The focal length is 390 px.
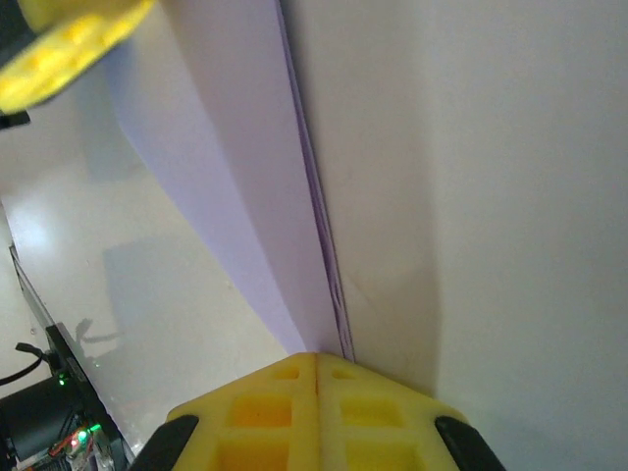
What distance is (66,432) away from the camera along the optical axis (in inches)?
14.38

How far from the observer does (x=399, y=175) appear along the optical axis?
64 mm

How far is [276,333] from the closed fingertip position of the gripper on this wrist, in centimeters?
1.7

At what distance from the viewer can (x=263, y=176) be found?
9.1 centimetres

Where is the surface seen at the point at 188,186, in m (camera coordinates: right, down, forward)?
(-0.038, -0.015, 0.119)

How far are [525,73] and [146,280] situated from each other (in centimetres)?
16.4

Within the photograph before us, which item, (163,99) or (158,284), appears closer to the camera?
(163,99)

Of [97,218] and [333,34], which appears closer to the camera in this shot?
[333,34]

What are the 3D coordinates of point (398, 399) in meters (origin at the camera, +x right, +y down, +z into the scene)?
(0.016, 0.030, 0.070)

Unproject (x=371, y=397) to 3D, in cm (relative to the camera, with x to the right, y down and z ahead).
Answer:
(1.1, 3.0, 7.1)

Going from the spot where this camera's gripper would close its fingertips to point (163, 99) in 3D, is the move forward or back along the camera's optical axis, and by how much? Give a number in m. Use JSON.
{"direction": "forward", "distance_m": 0.022}

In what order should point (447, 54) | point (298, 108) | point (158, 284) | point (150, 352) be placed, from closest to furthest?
point (447, 54)
point (298, 108)
point (158, 284)
point (150, 352)

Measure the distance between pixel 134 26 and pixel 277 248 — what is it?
0.257 ft

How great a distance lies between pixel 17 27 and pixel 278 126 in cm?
5.1

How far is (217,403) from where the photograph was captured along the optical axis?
6.8 cm

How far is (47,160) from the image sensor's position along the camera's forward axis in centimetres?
24.9

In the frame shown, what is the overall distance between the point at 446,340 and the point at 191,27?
0.304 ft

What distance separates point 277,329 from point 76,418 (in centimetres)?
37.8

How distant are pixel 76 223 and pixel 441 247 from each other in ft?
0.806

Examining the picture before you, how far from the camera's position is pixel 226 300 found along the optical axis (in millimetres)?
122

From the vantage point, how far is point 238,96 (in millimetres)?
90

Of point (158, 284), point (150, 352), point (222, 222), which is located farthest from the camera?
point (150, 352)

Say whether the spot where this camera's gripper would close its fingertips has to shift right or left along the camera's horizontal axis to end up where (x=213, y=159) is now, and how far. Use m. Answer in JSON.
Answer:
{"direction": "left", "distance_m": 0.028}

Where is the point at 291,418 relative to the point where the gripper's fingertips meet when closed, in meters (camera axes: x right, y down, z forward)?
(-0.005, -0.003, -0.030)

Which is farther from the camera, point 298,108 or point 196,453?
point 298,108

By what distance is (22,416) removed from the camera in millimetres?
347

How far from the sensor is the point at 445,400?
0.230 ft
